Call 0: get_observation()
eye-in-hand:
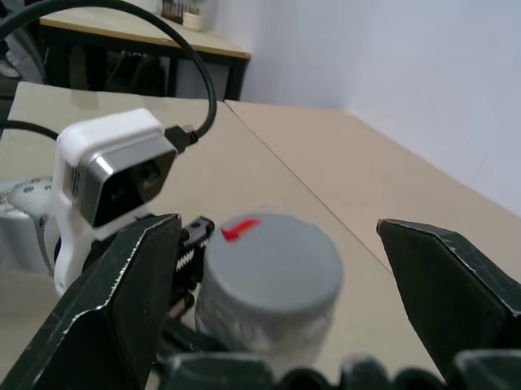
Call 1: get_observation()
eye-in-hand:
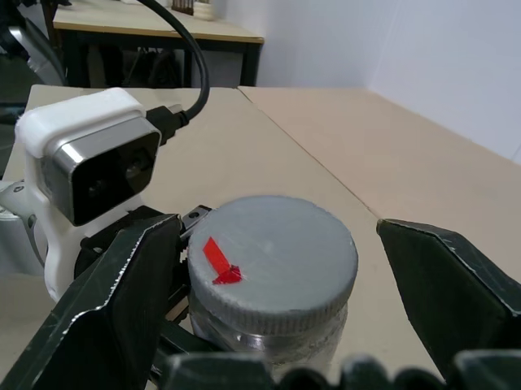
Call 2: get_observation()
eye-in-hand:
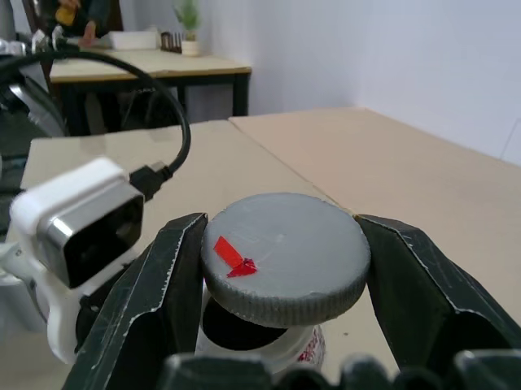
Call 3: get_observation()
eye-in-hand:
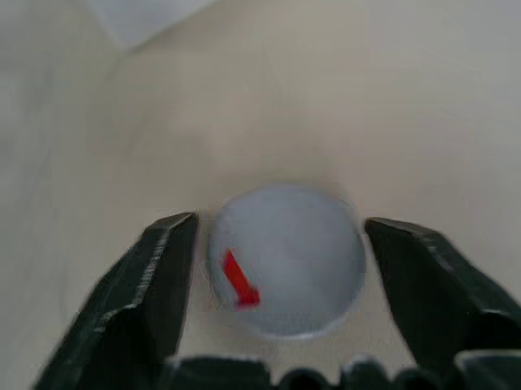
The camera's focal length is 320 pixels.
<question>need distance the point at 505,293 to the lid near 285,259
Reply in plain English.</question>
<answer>The distance is about 50 mm.</answer>
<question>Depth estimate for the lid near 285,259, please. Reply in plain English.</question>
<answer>I'd estimate 92 mm.</answer>
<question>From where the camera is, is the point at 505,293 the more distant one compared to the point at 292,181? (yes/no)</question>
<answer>No.</answer>
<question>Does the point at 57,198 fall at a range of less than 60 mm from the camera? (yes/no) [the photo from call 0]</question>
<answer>No.</answer>
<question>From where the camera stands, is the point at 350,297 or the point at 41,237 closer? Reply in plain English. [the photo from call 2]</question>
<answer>The closer one is the point at 350,297.</answer>
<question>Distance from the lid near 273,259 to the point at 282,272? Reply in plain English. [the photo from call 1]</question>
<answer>They're about 4 mm apart.</answer>
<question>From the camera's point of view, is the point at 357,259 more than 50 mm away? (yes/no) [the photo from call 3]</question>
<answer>Yes.</answer>
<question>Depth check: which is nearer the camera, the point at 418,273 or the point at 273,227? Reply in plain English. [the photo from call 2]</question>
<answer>Closer: the point at 418,273</answer>
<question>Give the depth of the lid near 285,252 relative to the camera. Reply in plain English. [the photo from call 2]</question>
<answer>Estimated at 86 mm.</answer>
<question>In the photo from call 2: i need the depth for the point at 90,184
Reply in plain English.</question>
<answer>Estimated at 131 mm.</answer>
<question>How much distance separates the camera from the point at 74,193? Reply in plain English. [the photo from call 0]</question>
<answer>It's about 137 mm away.</answer>
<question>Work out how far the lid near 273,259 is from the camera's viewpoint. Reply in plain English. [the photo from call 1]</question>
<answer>The lid near 273,259 sits about 84 mm away.</answer>
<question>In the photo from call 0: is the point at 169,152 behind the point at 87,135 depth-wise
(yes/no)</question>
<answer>Yes.</answer>
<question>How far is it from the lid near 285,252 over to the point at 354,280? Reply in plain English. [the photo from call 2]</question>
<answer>It's about 19 mm.</answer>
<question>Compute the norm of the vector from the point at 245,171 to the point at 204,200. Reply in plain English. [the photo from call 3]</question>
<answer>Looks like 18 mm.</answer>
